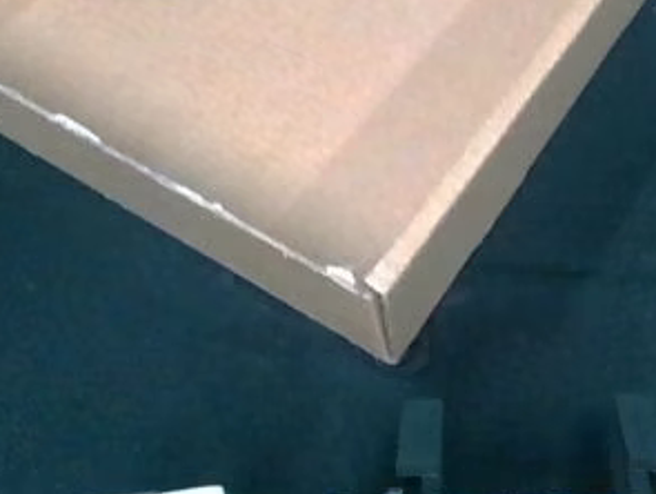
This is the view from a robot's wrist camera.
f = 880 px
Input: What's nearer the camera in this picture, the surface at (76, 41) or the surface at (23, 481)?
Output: the surface at (23, 481)
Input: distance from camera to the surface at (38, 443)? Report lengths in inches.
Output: ~9 inches
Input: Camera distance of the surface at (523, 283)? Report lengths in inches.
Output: ~9 inches
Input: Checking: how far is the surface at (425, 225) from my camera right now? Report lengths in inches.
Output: ~8 inches
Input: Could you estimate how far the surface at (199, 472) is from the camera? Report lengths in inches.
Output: ~9 inches
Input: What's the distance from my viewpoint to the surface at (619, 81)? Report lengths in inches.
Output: ~10 inches
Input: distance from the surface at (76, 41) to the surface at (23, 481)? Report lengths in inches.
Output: ~5 inches
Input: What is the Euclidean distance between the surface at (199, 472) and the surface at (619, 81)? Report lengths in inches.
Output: ~6 inches
